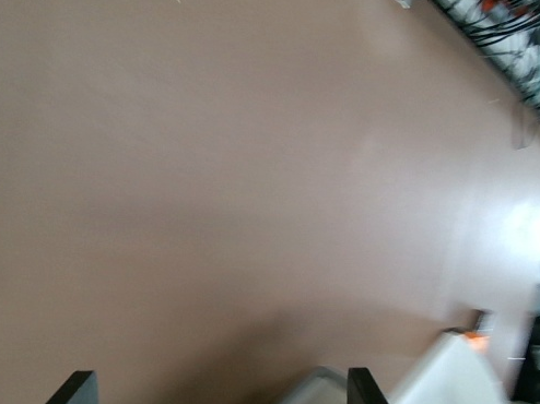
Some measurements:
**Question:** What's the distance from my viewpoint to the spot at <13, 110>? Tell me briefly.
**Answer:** Around 32.6 centimeters.

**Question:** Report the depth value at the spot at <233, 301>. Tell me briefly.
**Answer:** I'd estimate 52.1 centimeters.

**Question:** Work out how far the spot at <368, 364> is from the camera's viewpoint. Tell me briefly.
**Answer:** The camera is 77.7 centimeters from the spot at <368, 364>.

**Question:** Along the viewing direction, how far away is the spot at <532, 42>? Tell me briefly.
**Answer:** The spot at <532, 42> sits about 86.6 centimeters away.

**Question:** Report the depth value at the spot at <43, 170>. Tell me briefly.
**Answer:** It's about 34.8 centimeters away.

